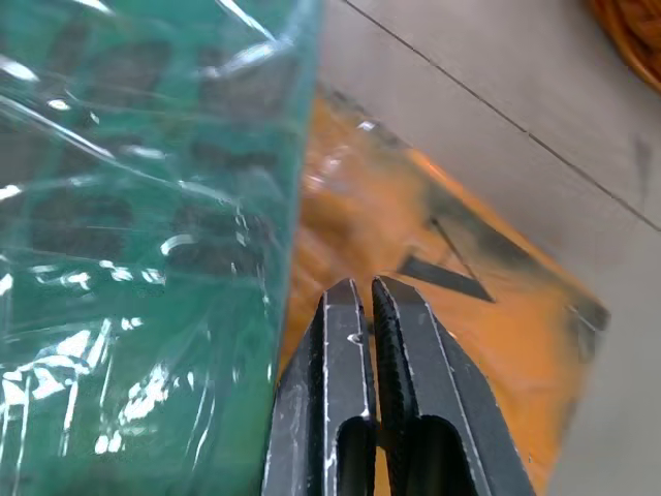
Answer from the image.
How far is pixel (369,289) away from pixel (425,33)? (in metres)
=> 0.128
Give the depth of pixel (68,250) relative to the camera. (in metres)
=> 0.082
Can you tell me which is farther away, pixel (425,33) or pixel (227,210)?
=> pixel (425,33)
